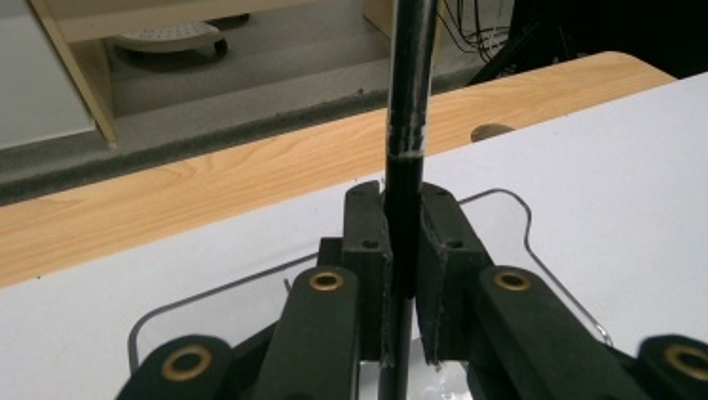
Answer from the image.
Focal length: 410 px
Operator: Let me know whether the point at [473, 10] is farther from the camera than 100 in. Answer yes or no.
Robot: No.
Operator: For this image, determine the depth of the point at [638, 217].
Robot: About 10.8 in.
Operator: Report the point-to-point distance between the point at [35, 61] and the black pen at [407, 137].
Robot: About 51.3 in.
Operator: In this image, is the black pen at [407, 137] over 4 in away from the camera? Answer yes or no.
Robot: No.
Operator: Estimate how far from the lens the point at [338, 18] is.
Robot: About 77.5 in.
